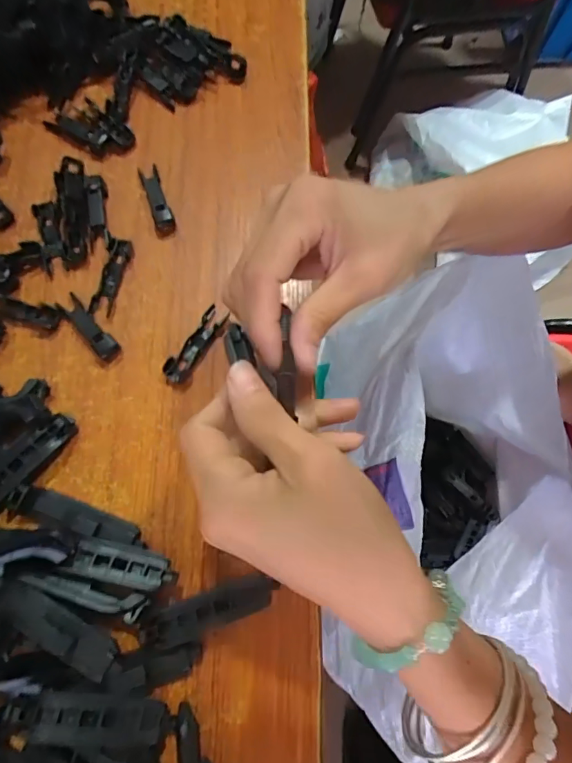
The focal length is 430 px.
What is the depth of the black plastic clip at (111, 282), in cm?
28.6
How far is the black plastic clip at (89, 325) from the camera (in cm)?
27.5
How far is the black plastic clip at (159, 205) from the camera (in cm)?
30.1
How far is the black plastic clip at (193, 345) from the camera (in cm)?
27.2
